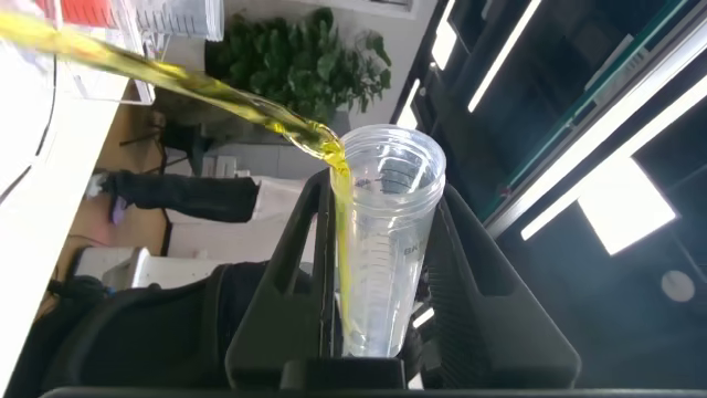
depth of pixel (509, 52): 365 centimeters
farther from camera (pixel (688, 257) vs pixel (48, 102)): pixel (688, 257)
distance from camera to pixel (499, 144): 390 centimeters
sensor-to-pixel (72, 323) distance: 77 centimeters
distance pixel (509, 52) to pixel (48, 102): 414 centimeters
pixel (675, 328) camera distance: 250 centimeters
camera depth of pixel (604, 84): 249 centimeters
distance pixel (499, 144) to pixel (604, 84): 143 centimeters
